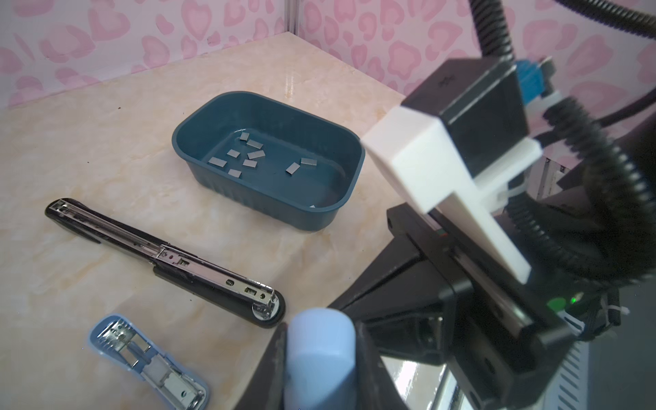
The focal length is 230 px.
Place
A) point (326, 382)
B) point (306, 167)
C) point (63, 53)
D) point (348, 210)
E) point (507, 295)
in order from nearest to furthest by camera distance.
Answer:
point (326, 382), point (507, 295), point (348, 210), point (306, 167), point (63, 53)

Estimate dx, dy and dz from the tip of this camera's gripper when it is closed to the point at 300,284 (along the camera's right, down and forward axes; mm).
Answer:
(-22, 39, 182)

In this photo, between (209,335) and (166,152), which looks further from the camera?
(166,152)

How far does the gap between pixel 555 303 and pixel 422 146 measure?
0.378ft

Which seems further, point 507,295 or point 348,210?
point 348,210

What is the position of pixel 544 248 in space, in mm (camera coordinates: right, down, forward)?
(108, 20, 110)

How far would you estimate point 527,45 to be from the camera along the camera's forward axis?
0.442 metres

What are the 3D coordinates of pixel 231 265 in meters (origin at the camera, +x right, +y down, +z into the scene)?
(-0.106, 0.069, 0.277)

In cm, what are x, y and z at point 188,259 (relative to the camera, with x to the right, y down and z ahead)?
(-14.2, 5.6, 24.8)

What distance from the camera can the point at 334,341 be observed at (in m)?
0.073

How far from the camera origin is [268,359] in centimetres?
7.1

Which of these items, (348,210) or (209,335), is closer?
(209,335)

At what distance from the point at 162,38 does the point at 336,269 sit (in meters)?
0.600

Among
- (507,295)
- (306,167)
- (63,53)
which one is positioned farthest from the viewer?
(63,53)

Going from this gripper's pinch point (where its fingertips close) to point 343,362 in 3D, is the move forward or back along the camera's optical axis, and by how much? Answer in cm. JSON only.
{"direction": "back", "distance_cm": 2.4}

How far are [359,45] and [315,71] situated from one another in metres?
0.172

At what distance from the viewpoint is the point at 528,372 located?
0.302ft

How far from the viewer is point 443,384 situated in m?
0.239

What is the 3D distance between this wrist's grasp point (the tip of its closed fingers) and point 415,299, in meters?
0.050

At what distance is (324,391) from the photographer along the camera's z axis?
0.070m

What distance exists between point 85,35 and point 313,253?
0.560 meters

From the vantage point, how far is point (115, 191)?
31.2 cm

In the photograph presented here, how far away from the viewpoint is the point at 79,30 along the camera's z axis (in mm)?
410

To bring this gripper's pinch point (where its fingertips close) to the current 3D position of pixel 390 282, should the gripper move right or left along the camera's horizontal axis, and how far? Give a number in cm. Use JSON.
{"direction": "right", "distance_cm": 3.9}

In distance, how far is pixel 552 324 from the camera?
0.086 metres

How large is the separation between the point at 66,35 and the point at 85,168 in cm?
26.6

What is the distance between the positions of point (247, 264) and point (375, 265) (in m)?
0.192
